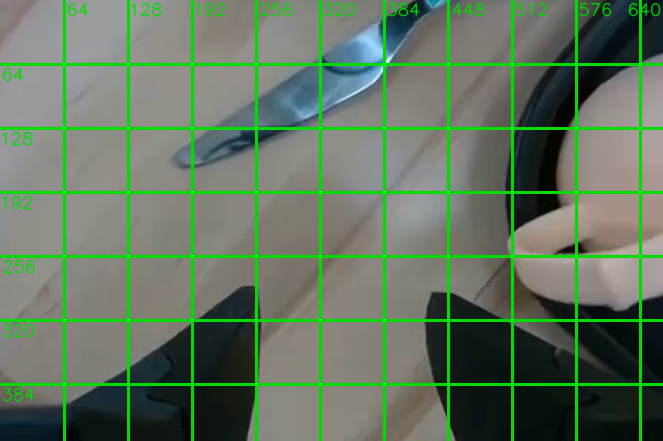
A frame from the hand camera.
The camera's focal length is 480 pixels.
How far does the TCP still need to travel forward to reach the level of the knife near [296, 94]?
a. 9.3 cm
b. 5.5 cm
a
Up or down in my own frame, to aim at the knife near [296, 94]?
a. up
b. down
a
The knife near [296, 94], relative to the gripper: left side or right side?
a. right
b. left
b
